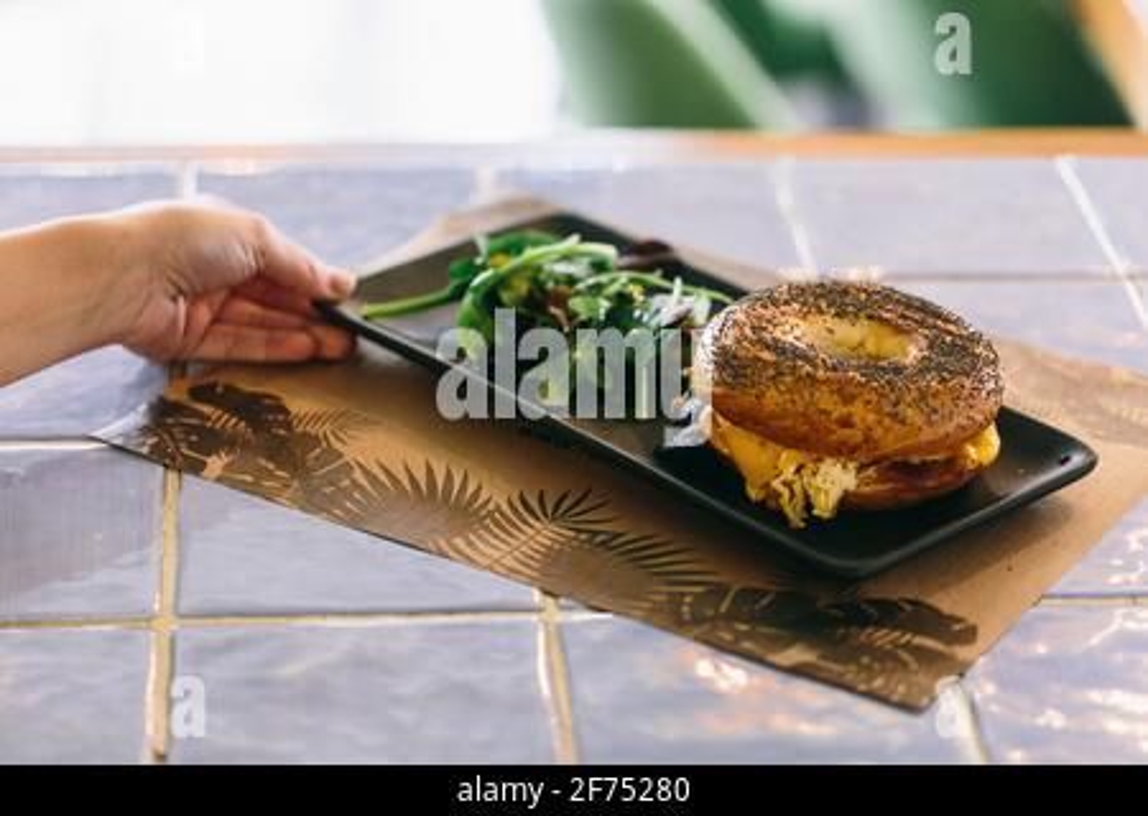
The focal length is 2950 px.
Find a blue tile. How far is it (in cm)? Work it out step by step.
Pixel: (725, 707)
Edge pixels: (572, 677), (965, 753)
Apparent size = √((965 - 572)² + (753 - 677)²) = 400 px
Real size ≈ 13.5 cm
Distance = focal length · real size / apparent size = 2950 · 13.5 / 400 = 99.6 cm
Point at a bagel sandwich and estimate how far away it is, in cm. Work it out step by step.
Pixel: (848, 396)
Edge pixels: (692, 381), (996, 414)
Apparent size = √((996 - 692)² + (414 - 381)²) = 306 px
Real size ≈ 11.0 cm
Distance = focal length · real size / apparent size = 2950 · 11.0 / 306 = 106.0 cm
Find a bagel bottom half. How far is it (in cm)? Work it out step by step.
Pixel: (845, 475)
Edge pixels: (710, 442), (988, 465)
Apparent size = √((988 - 710)² + (465 - 442)²) = 279 px
Real size ≈ 10.0 cm
Distance = focal length · real size / apparent size = 2950 · 10.0 / 279 = 105.7 cm
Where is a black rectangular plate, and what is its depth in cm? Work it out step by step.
Pixel: (710, 473)
Edge pixels: (327, 304), (1024, 503)
Apparent size = √((1024 - 327)² + (503 - 304)²) = 725 px
Real size ≈ 26.6 cm
Distance = focal length · real size / apparent size = 2950 · 26.6 / 725 = 108.2 cm
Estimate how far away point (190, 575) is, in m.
1.05
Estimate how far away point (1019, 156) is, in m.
1.42
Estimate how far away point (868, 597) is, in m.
1.04
